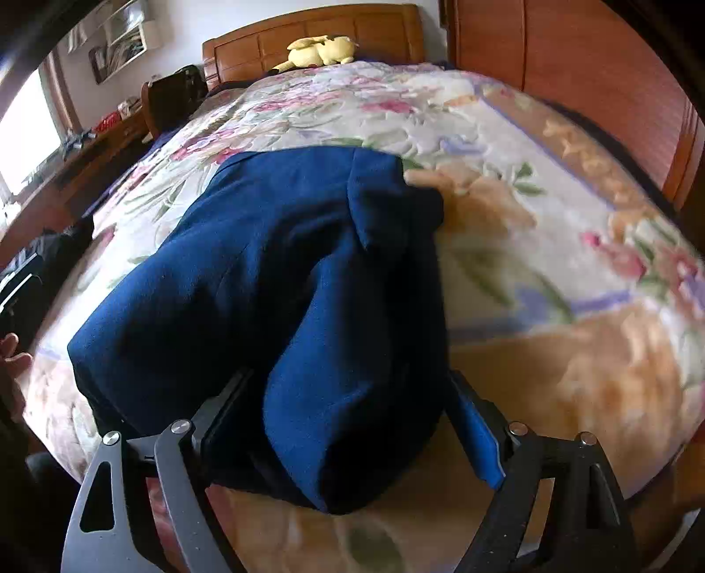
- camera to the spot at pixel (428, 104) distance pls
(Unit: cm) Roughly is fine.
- approximately 48 cm
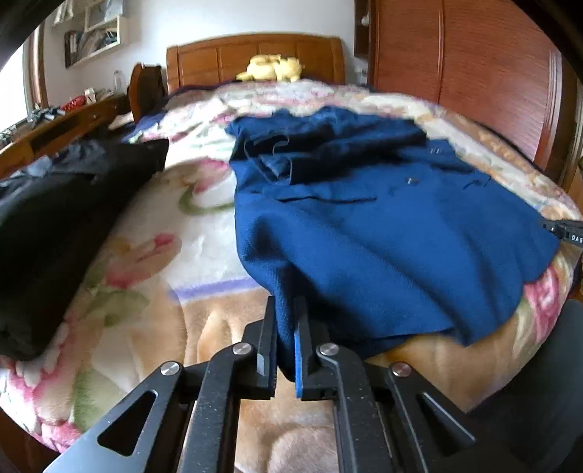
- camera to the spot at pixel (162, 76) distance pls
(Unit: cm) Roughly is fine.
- approximately 128 cm
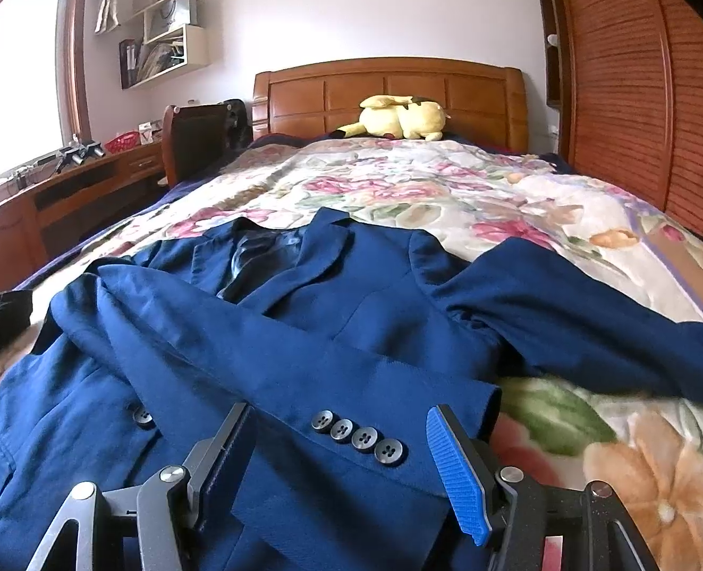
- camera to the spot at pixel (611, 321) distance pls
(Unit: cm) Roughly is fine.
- approximately 17 cm
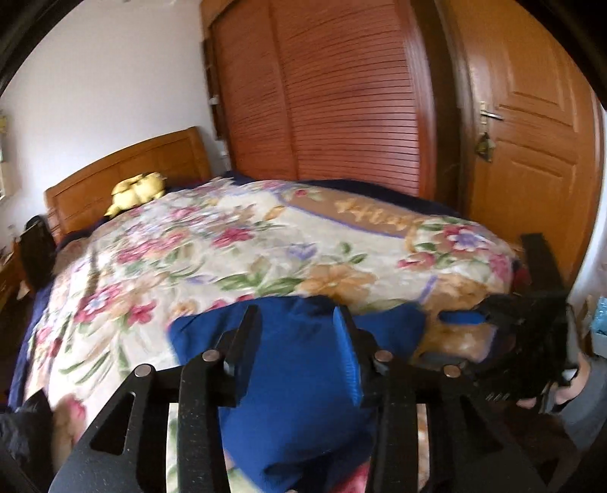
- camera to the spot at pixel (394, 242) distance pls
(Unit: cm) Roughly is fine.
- approximately 55 cm
